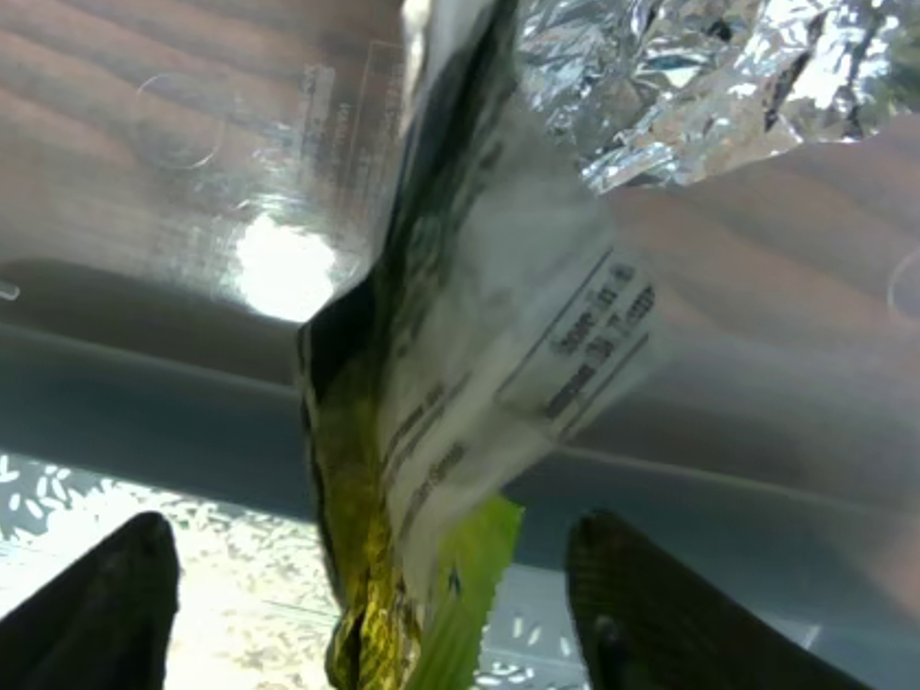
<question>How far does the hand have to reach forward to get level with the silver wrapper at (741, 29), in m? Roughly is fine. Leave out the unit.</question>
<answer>0.08</answer>
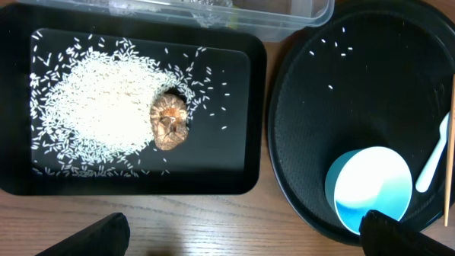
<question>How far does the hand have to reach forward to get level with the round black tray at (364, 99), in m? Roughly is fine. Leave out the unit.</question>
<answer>0.28</answer>
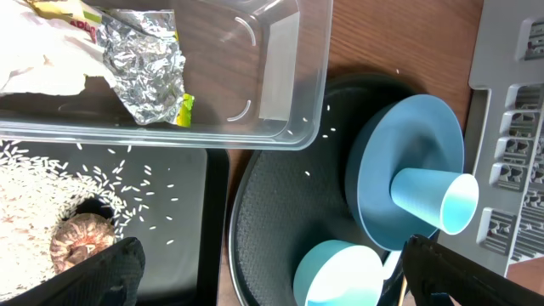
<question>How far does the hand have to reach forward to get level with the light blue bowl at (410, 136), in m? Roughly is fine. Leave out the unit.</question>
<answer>0.30</answer>
